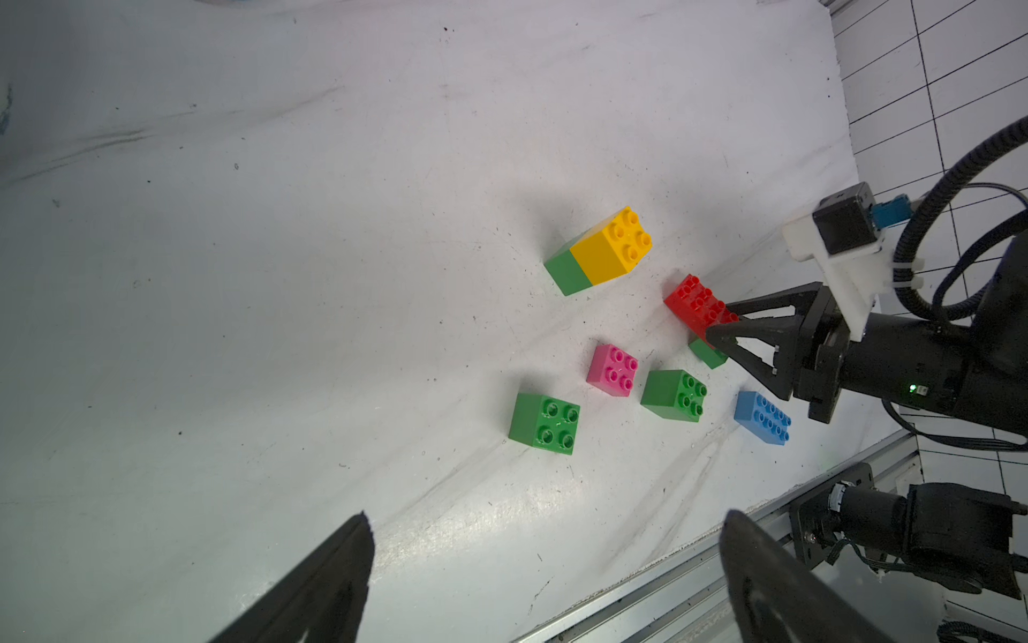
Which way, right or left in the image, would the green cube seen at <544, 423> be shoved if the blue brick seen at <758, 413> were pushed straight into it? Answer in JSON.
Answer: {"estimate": "left"}
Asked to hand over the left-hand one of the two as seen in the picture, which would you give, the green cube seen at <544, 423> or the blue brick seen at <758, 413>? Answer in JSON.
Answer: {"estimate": "the green cube"}
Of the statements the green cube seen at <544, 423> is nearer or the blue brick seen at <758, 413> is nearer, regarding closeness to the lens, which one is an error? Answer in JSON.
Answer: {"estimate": "the blue brick is nearer"}
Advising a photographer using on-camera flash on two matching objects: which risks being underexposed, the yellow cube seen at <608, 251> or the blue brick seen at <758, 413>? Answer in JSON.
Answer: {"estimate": "the blue brick"}
